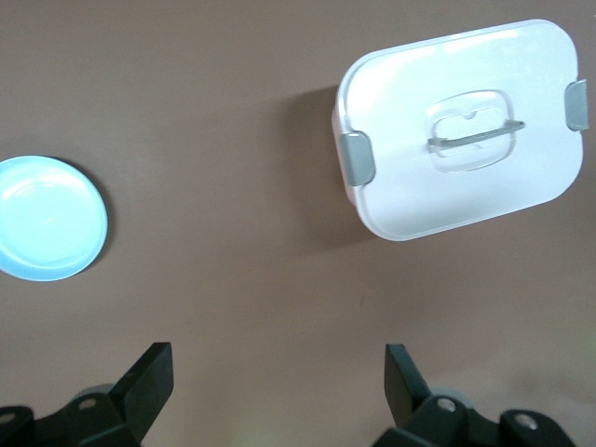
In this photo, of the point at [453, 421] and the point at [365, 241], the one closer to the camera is the point at [453, 421].
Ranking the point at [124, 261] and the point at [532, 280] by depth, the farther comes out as the point at [532, 280].
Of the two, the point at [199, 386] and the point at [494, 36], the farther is the point at [199, 386].
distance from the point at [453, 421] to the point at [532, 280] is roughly 718 mm
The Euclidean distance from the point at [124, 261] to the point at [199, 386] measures 251 mm.
